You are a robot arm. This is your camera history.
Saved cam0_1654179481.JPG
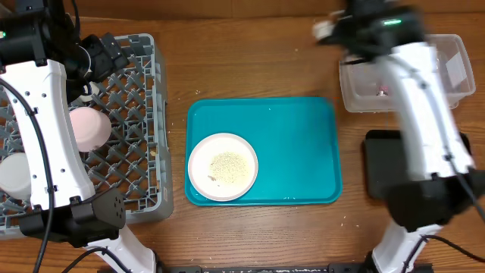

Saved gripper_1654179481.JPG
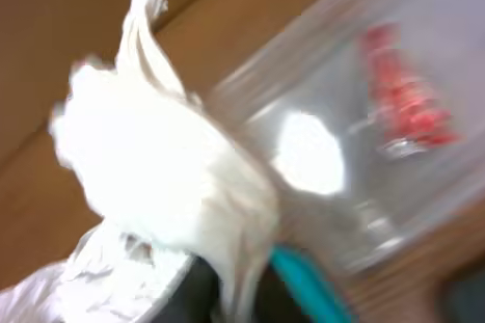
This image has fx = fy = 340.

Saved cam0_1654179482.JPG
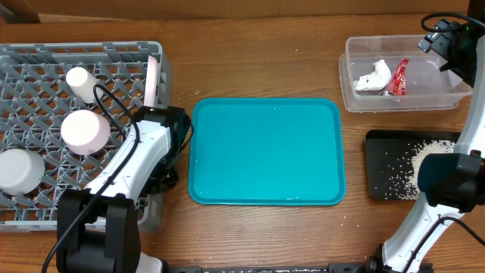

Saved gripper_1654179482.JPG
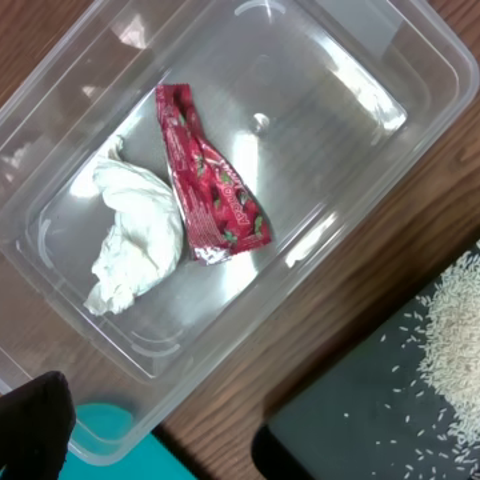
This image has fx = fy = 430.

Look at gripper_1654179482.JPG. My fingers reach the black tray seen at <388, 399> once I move 4 inches to the right, 8 inches down and 8 inches forward.
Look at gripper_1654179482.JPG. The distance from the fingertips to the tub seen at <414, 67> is 10 inches.
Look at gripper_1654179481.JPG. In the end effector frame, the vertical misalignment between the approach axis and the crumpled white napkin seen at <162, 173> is 1 inch up.
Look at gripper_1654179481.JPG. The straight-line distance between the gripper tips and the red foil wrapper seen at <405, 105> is 12 inches.
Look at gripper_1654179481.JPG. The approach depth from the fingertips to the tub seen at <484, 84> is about 10 inches.
